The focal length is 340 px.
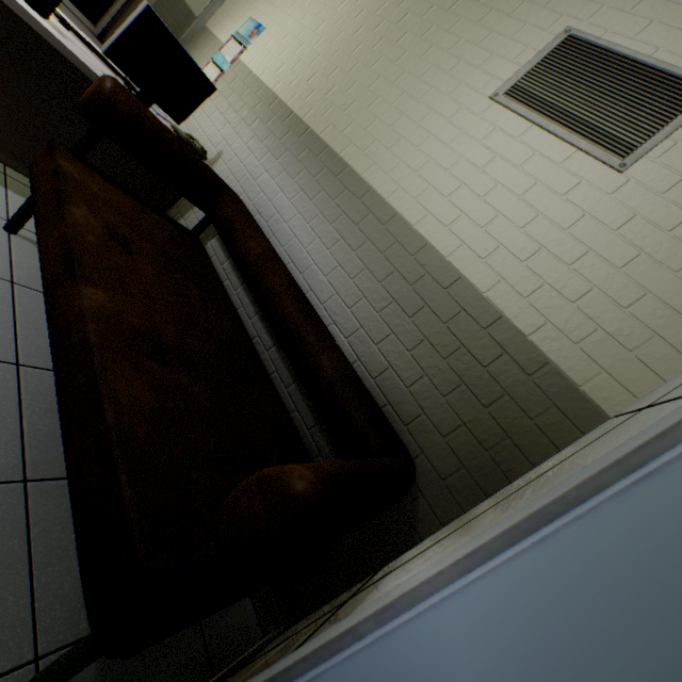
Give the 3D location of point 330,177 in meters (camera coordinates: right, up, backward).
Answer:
(-0.06, 0.97, -2.02)

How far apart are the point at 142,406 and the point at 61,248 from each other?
2.35 feet

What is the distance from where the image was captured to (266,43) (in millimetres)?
2721

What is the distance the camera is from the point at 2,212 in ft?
6.01

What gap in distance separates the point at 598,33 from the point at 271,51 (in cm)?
221

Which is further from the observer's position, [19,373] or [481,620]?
[19,373]

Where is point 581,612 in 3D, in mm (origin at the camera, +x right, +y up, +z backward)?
(294, -332, -417)

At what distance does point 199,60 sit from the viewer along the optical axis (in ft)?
10.2

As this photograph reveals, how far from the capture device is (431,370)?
1460 millimetres

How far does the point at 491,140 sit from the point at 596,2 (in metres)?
0.79

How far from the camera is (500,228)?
4.93 ft

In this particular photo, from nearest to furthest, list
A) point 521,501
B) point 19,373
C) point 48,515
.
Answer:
point 521,501 → point 48,515 → point 19,373

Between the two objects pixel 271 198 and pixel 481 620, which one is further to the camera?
pixel 271 198

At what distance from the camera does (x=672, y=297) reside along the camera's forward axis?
1178mm

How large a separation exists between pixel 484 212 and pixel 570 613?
1506mm

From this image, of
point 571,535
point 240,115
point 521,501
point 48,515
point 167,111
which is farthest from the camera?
point 240,115

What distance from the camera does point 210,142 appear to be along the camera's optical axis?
2.67 meters

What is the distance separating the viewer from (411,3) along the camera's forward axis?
2.13 metres

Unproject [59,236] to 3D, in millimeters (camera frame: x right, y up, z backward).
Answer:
(-1037, 386, -1255)

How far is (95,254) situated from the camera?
4.18 ft

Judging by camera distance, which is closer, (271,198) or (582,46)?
(582,46)

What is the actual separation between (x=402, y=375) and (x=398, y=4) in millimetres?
2410

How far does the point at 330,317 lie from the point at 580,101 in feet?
4.79
